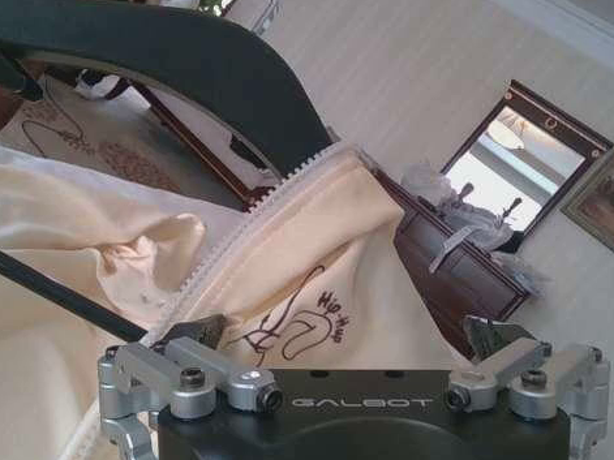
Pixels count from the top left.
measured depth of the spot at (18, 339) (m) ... 0.4
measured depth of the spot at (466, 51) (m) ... 3.5
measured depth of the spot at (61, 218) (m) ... 0.5
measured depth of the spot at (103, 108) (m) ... 3.5
